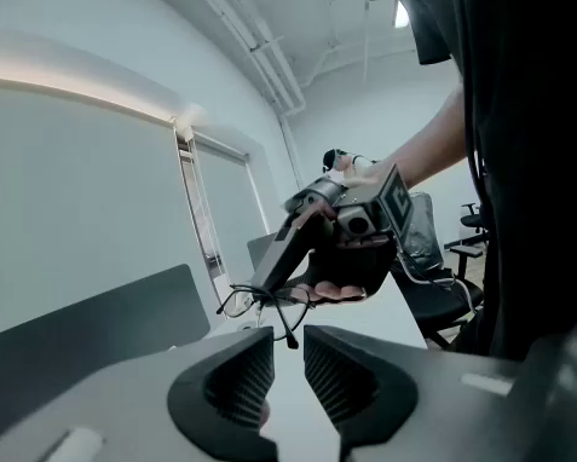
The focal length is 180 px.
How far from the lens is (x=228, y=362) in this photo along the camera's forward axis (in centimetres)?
6.7

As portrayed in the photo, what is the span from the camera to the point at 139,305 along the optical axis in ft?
1.109

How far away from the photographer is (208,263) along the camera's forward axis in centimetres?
101.9

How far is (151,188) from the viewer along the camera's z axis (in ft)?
2.183

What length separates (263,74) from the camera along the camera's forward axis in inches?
79.38

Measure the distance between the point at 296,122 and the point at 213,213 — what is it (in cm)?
281.3

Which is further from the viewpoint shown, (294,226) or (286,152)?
(286,152)

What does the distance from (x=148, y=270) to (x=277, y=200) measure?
1279 mm

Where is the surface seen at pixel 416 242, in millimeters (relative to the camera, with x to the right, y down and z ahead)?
(923, 74, 1151)

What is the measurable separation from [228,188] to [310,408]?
1342 millimetres

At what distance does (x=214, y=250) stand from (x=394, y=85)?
3973mm

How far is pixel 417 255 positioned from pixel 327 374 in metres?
1.395

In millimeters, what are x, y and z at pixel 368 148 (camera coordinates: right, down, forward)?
(1345, -1421, 2821)

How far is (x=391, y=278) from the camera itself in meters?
0.602

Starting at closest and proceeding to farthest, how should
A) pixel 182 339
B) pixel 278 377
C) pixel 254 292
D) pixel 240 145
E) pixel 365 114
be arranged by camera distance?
pixel 254 292
pixel 278 377
pixel 182 339
pixel 240 145
pixel 365 114

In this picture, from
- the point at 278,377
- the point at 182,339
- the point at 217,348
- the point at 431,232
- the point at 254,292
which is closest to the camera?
the point at 217,348

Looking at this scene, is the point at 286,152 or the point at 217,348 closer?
the point at 217,348

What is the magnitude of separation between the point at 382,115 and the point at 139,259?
3.732 m

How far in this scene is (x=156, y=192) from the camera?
686mm

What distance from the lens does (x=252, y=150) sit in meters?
1.676

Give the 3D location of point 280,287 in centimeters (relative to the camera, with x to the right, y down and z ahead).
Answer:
(-0.8, 5.1, 15.8)

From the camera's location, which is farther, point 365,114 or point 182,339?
point 365,114

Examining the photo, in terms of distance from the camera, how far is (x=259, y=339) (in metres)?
0.093
